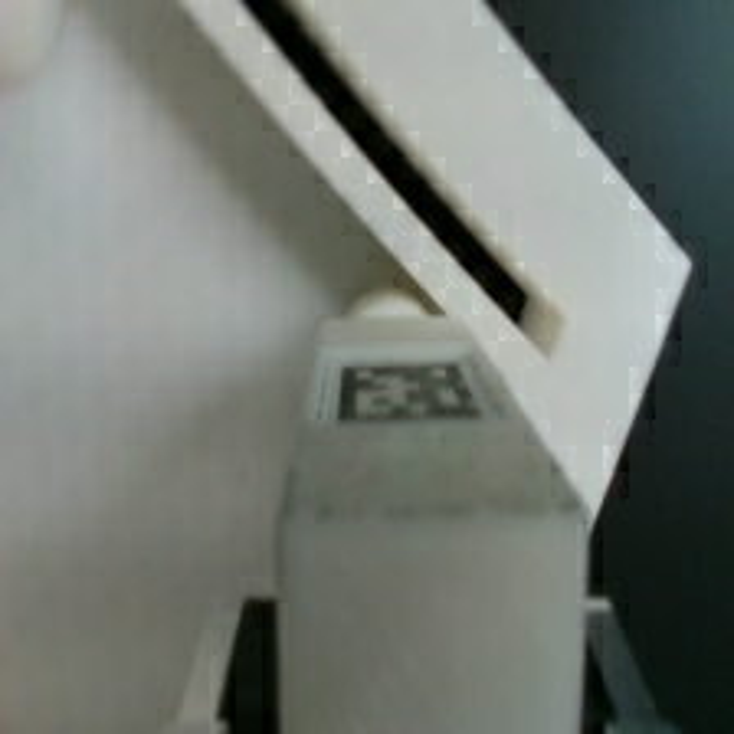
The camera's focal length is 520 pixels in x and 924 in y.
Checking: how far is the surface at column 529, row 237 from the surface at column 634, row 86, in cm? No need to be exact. 5cm
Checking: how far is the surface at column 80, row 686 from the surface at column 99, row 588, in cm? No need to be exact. 2cm
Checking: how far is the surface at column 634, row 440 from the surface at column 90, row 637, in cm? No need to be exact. 15cm
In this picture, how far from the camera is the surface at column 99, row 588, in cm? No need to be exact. 14cm
